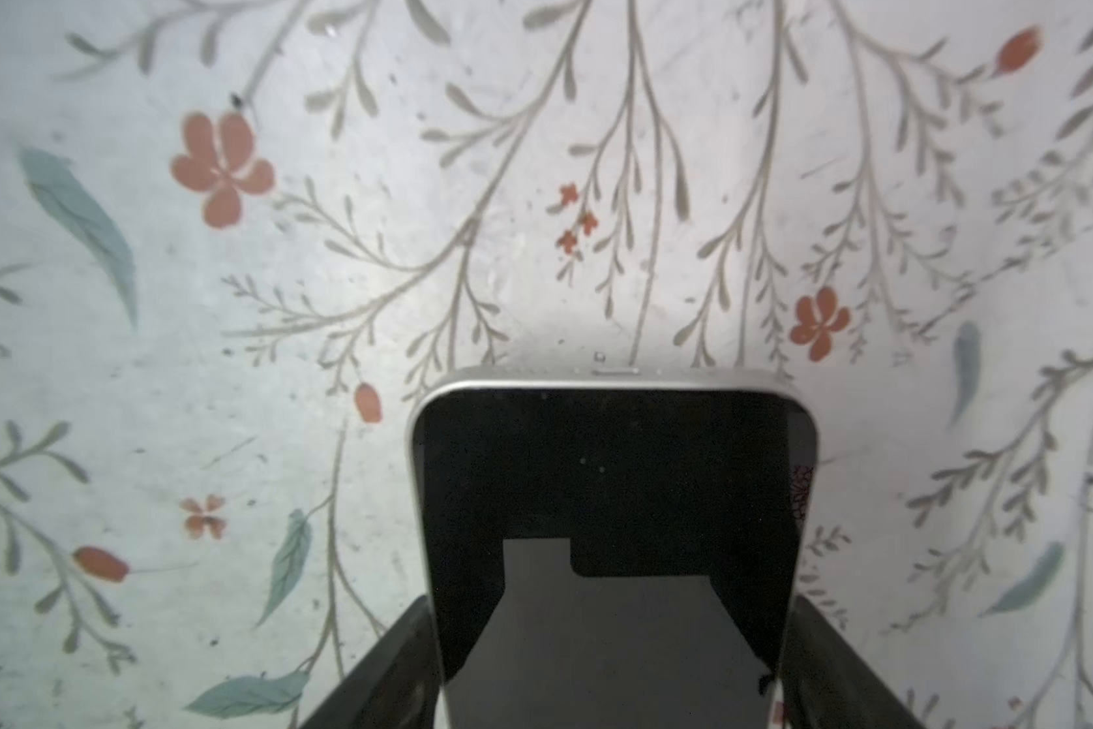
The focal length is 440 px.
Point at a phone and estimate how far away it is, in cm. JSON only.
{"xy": [614, 492], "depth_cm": 7.9}
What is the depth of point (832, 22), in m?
0.086
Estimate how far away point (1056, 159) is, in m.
0.095
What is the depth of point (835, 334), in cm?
10.0
